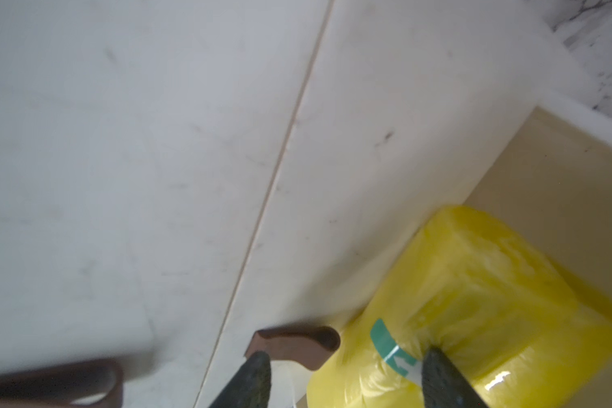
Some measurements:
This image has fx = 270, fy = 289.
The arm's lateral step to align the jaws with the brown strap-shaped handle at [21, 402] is 7.8 centimeters left.
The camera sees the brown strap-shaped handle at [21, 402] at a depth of 6.7 centimeters.
